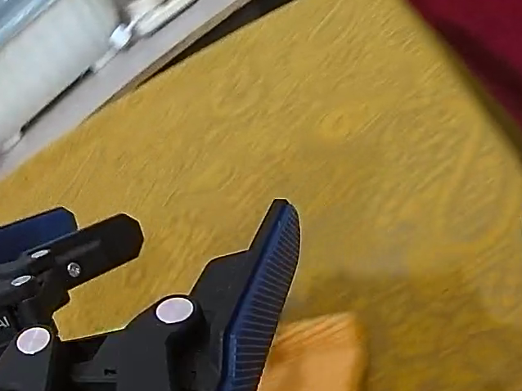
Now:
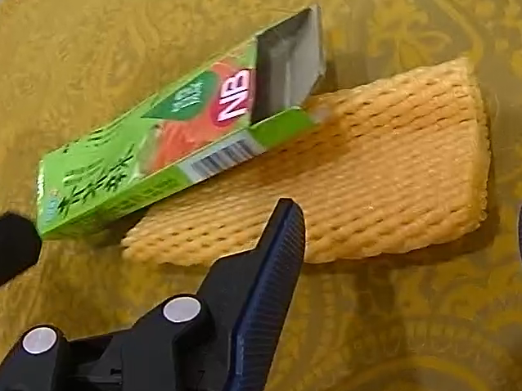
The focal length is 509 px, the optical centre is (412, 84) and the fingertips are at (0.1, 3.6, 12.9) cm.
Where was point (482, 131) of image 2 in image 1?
[360, 351]
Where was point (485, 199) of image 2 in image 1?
out of view
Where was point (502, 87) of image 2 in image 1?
[374, 325]
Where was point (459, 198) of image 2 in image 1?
out of view
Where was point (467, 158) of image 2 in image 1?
[348, 367]
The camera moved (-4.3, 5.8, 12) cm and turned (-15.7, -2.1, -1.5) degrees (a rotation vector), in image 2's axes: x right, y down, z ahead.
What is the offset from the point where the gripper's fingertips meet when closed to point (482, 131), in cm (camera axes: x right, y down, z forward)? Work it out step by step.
Same point in image 1: (360, 351)
Lens distortion: too large to triangulate
Estimated depth ≈ 15.3 cm
Right of the camera = (x - centre x) · depth / focal length = (482 - 412) · 15.3 / 509 = 2.1 cm
Down from the camera = (y - centre y) · depth / focal length = (131 - 84) · 15.3 / 509 = 1.4 cm
Offset = (right, down, depth) - fingertips = (2.1, 1.4, 15.3) - (0.1, 3.6, 12.9) = (2.0, -2.2, 2.4) cm
Would closing now pinch that exact spot? no
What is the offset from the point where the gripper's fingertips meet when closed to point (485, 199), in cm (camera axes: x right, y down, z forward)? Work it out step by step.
Same point in image 1: out of view, so can't triangulate
Estimated depth ≈ 14.3 cm
Right of the camera = (x - centre x) · depth / focal length = (485 - 412) · 14.3 / 509 = 2.1 cm
Down from the camera = (y - centre y) · depth / focal length = (199 - 84) · 14.3 / 509 = 3.2 cm
Offset = (right, down, depth) - fingertips = (2.1, 3.2, 14.3) - (0.1, 3.6, 12.9) = (2.0, -0.4, 1.4) cm
Would closing now pinch that exact spot? maybe
